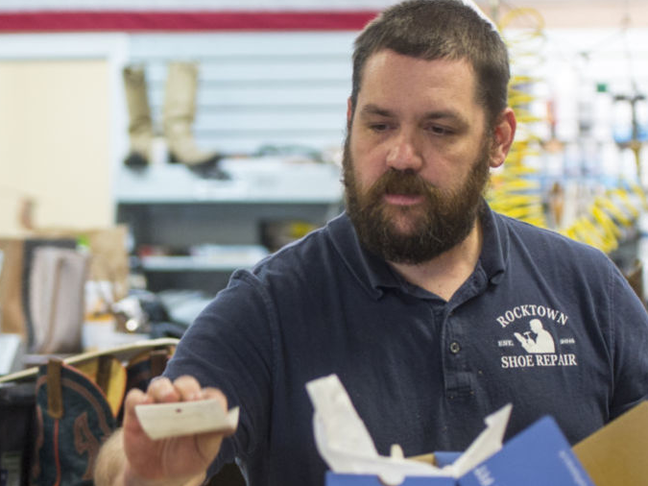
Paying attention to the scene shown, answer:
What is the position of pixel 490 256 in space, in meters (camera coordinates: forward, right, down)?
(1.96, 0.23, 0.02)

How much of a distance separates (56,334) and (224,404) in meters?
3.91

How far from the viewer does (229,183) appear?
23.9ft

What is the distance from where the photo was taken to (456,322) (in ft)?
6.19

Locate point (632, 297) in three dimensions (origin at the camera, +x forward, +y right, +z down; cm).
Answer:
(200, 43, 8)

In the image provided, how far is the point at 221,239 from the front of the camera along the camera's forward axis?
7.63m

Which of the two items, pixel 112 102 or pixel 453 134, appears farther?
pixel 112 102

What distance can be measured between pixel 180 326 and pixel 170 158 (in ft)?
5.26

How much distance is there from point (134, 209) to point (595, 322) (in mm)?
5860

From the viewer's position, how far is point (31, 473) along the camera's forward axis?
2420mm

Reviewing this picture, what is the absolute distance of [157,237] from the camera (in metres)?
7.69

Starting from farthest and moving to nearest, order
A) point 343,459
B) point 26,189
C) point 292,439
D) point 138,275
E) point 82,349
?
point 26,189 > point 138,275 > point 82,349 > point 292,439 > point 343,459

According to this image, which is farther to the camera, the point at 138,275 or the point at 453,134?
the point at 138,275

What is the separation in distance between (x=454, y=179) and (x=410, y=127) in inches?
3.6

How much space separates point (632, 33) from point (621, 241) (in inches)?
48.5

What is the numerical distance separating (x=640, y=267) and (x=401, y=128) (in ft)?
6.07

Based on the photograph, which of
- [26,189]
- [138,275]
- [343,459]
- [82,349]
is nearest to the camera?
[343,459]

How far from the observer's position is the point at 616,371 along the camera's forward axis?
1.95 m

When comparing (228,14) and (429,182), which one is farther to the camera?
(228,14)

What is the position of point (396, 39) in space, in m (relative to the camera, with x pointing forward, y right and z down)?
(1.90, 0.09, -0.27)

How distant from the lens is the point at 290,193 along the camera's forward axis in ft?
23.7

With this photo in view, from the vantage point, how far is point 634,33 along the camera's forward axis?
24.8ft

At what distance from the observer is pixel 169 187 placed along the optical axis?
7383 millimetres
